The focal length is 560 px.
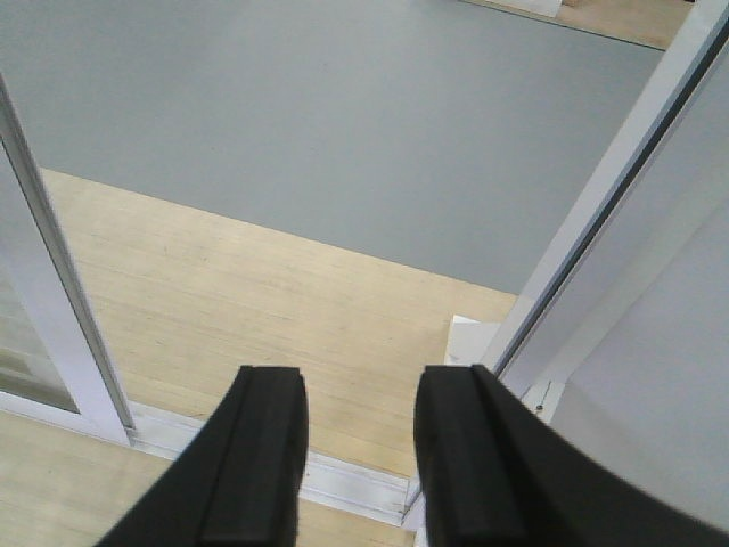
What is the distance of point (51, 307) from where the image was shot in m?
0.742

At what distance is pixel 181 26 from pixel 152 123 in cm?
55.7

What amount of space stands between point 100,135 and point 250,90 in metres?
0.474

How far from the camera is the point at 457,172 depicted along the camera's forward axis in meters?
1.691

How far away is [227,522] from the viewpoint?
0.075 m

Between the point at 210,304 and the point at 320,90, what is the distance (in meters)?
0.921

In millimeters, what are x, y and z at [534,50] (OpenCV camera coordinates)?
(664, -798, 2245)

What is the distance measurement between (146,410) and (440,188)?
97.1 centimetres

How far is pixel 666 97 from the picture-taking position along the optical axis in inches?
14.81

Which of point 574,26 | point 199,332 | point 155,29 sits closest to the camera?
point 199,332

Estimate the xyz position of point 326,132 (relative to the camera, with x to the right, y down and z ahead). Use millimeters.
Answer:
(-119, -369, 1728)

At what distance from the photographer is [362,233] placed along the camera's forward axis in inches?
58.14

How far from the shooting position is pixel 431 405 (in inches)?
4.11

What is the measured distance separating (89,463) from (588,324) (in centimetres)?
89.6

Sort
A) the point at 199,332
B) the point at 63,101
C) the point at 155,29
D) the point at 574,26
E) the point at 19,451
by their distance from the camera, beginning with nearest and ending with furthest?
1. the point at 19,451
2. the point at 199,332
3. the point at 63,101
4. the point at 155,29
5. the point at 574,26

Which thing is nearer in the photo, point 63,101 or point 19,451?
point 19,451

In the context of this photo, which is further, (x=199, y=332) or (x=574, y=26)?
(x=574, y=26)

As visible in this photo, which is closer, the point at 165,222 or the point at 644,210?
the point at 644,210

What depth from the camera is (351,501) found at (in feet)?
3.348

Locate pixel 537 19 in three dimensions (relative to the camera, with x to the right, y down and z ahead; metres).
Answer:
(0.724, -0.989, 2.421)

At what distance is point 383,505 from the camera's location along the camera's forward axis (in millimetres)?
1026

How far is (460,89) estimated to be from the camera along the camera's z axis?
1.992 meters

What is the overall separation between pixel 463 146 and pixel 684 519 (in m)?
1.767
